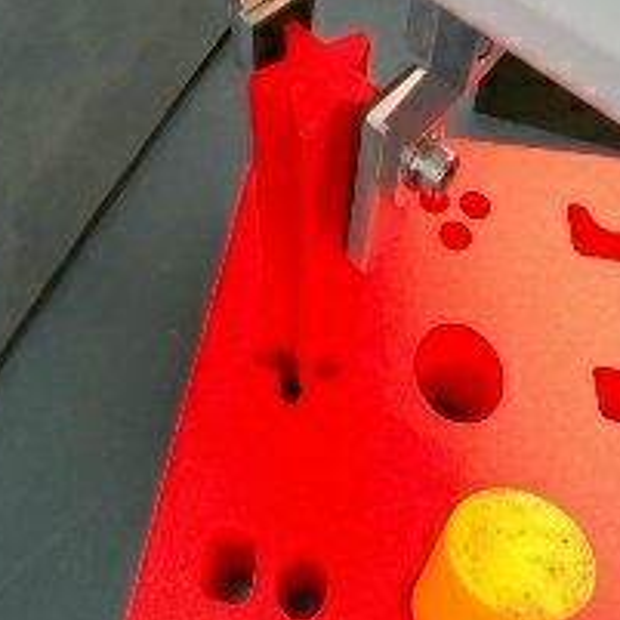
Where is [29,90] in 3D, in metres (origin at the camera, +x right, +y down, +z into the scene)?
(-0.172, -0.100, 0.283)

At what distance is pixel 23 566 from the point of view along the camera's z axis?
0.21 m

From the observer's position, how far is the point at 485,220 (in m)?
0.24

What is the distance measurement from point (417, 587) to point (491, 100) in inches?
11.06

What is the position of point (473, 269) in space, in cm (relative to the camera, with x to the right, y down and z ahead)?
(7.5, -1.4, 22.4)

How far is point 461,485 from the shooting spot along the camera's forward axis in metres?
0.18

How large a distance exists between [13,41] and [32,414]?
170 mm

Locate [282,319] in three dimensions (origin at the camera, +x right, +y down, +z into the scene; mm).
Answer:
(-10, 2, 172)

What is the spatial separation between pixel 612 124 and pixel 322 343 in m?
0.27

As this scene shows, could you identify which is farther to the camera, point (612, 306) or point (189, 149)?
point (189, 149)

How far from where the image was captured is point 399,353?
0.669ft

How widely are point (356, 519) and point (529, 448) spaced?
2.70 inches

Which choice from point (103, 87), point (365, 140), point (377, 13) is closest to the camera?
point (365, 140)

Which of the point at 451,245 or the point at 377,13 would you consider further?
the point at 377,13

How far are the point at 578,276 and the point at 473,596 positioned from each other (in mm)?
147

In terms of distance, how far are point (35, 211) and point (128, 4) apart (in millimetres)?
139

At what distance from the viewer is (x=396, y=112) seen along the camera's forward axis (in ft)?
0.37

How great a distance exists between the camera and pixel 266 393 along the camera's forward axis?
19.6 cm

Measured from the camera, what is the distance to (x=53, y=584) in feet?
0.69

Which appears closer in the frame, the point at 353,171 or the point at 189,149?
the point at 353,171

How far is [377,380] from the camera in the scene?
198 mm

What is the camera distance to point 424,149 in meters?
0.11

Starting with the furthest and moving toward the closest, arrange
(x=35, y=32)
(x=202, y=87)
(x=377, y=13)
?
(x=377, y=13) > (x=202, y=87) > (x=35, y=32)
